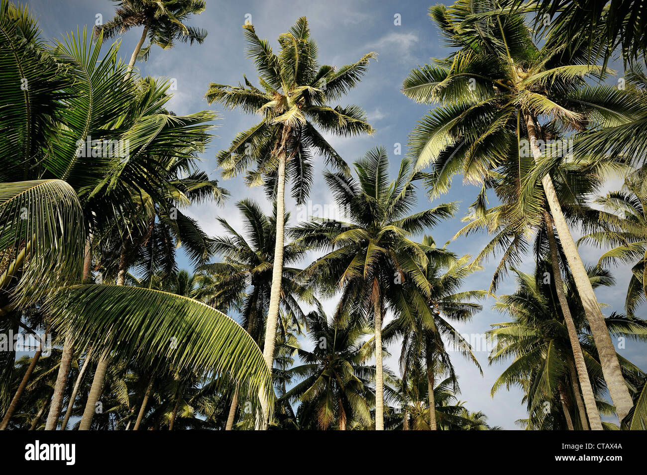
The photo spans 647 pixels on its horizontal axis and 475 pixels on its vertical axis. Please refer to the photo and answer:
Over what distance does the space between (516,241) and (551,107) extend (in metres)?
7.52

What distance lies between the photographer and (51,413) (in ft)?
39.6

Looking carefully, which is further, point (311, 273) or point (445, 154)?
point (311, 273)

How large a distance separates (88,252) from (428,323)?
13.6 m

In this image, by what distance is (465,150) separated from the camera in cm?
1315

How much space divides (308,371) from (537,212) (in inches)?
659

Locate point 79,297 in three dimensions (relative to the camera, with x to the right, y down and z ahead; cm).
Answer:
(-325, 80, 490)

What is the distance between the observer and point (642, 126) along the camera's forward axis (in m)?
5.08

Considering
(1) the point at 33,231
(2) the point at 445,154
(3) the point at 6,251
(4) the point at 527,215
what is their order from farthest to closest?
(2) the point at 445,154 > (4) the point at 527,215 > (3) the point at 6,251 > (1) the point at 33,231

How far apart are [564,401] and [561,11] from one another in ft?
72.1

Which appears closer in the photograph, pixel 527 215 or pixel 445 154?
pixel 527 215

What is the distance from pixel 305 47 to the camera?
1492 cm

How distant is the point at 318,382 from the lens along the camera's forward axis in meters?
21.9

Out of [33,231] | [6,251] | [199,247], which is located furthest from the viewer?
[199,247]

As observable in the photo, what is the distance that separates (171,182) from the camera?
14.7m

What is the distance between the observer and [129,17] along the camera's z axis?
1630cm

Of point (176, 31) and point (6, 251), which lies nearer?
point (6, 251)

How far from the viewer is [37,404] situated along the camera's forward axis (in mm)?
30906

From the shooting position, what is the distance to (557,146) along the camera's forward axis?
8.96 meters

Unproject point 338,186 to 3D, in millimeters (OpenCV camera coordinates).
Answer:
(750, -2534, 18203)

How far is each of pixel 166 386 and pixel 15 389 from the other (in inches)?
467

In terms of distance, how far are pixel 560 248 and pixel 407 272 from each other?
668 centimetres

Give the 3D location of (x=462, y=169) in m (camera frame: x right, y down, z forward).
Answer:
(4.93, -2.40, 13.05)
